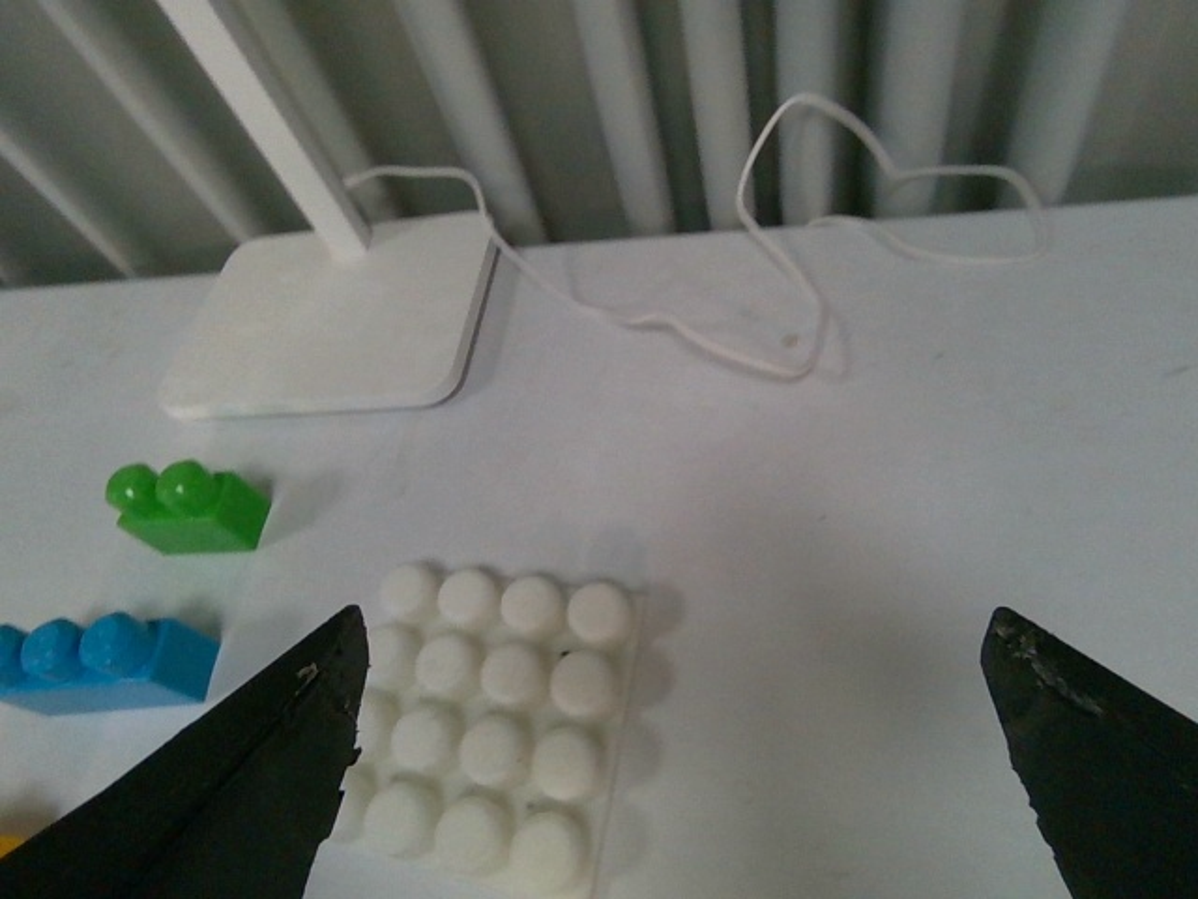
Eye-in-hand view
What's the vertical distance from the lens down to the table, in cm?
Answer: 31.8 centimeters.
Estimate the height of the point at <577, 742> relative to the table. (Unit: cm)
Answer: 2.2 centimeters.
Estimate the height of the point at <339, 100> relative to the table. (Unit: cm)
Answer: 9.6 centimeters.
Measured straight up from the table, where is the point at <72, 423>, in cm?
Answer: 0.0 centimeters.
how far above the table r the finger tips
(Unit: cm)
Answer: 22.3 centimeters.
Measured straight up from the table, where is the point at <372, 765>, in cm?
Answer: 1.8 centimeters.
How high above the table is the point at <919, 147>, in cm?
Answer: 3.8 centimeters.
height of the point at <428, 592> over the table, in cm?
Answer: 2.1 centimeters.
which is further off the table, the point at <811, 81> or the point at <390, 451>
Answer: The point at <811, 81>.
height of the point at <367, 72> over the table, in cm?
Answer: 10.2 centimeters.
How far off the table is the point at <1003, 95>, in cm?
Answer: 4.2 centimeters.
